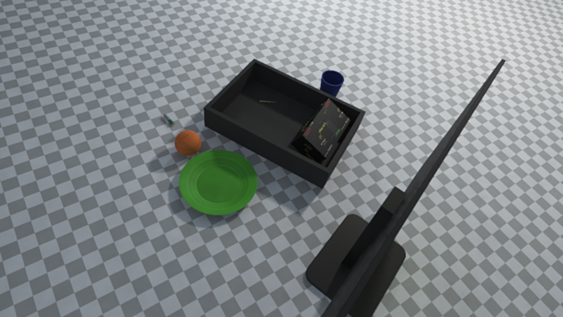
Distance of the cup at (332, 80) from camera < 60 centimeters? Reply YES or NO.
NO
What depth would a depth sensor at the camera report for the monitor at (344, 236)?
around 90.9 centimeters
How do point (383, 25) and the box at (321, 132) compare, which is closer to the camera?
the box at (321, 132)
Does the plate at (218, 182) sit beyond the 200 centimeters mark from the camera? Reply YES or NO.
NO
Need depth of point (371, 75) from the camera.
around 130.3 centimeters
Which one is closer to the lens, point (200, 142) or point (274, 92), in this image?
point (200, 142)
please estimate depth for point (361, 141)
around 111.6 centimeters
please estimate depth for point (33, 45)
around 117.2 centimeters
